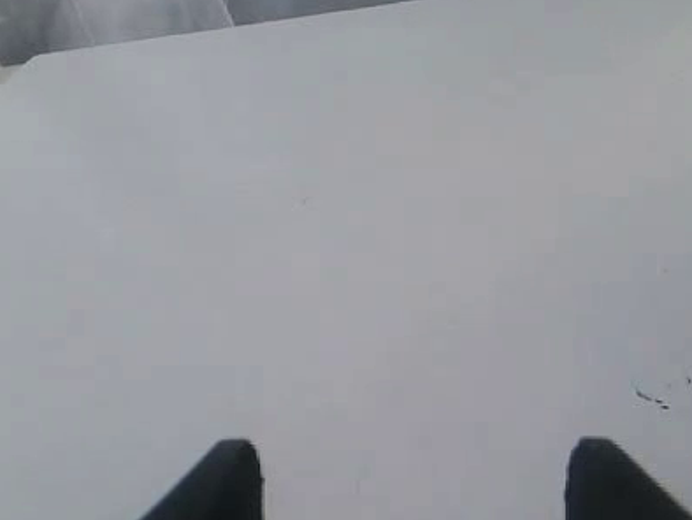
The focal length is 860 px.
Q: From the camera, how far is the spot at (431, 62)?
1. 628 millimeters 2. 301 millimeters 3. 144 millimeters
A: 1. 628 millimeters
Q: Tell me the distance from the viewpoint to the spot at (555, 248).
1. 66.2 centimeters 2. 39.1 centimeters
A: 2. 39.1 centimeters
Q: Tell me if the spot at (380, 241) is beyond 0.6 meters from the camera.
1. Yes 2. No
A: 2. No
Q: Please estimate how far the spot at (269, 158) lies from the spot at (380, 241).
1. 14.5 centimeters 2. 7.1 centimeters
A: 1. 14.5 centimeters
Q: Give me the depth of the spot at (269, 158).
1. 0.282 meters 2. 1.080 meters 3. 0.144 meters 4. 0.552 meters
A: 4. 0.552 meters
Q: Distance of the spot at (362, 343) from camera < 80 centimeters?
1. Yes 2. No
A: 1. Yes
